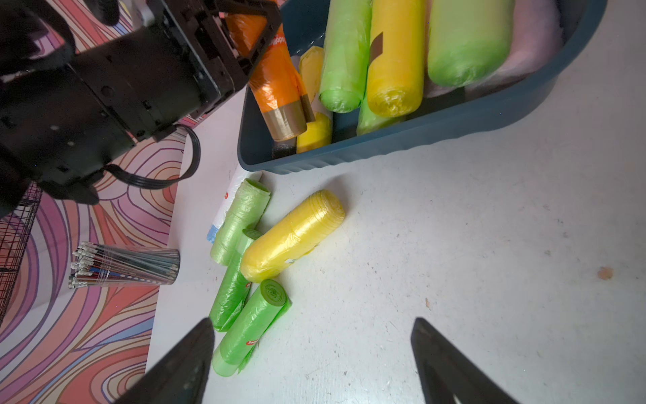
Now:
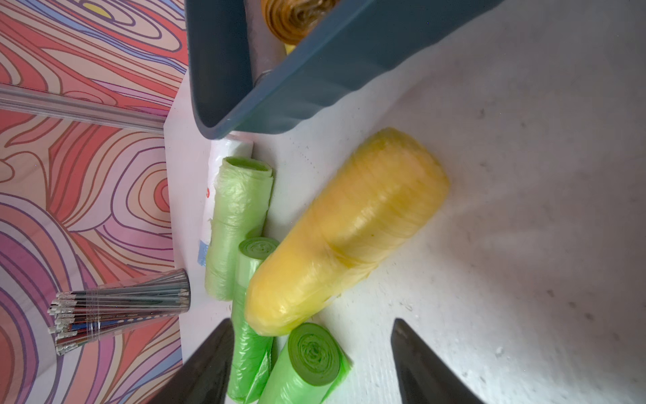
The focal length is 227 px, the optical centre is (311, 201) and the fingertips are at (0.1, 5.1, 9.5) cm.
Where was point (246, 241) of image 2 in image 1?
[246, 229]
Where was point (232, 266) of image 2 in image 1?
[233, 242]
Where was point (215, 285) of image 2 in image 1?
[219, 253]
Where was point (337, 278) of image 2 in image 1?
[295, 248]
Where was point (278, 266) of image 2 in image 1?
[266, 239]
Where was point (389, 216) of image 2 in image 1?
[319, 224]
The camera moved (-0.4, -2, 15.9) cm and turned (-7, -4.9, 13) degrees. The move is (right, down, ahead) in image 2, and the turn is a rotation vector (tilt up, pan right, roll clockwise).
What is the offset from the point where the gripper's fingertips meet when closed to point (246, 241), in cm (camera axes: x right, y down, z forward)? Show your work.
Match in image 1: (246, 229)
Lens distortion: small
With the camera's turn undone = (246, 229) rotated by (7, 4.9, -13) degrees = (272, 212)
Parallax in y = 212 - 241 = -29 px
Pixels from centre = 212 - 201 = 11 px
Depth = (focal length × move down - pixels from centre × move ahead) / parallax = (227 × (-2) - 11 × 15.9) / (-29) = (-454 - 174.9) / (-29) = -628.9 / (-29) = 21.7 cm
Right of the camera ≈ -6.2 cm
Down from the camera ≈ 3.6 cm
From the fingertips = (right, down, depth) - fingertips = (-6.2, 3.6, 21.7) - (0.1, 5.1, 9.5) = (-6.3, -1.5, 12.2) cm
Is that point where the fingertips would close? no
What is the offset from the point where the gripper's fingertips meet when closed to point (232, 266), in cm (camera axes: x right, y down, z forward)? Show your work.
Match in image 1: (233, 242)
Lens distortion: small
With the camera's turn undone = (233, 242) rotated by (7, 4.9, -13) degrees = (263, 227)
Parallax in y = 227 - 266 = -39 px
Pixels from centre = 227 - 201 = 26 px
Depth = (focal length × move down - pixels from centre × move ahead) / parallax = (227 × (-2) - 26 × 15.9) / (-39) = (-454 - 413.4) / (-39) = -867.4 / (-39) = 22.2 cm
Right of the camera ≈ -7.8 cm
Down from the camera ≈ 5.9 cm
From the fingertips = (right, down, depth) - fingertips = (-7.8, 5.9, 22.2) - (0.1, 5.1, 9.5) = (-7.9, 0.8, 12.7) cm
Is that point where the fingertips would close? no
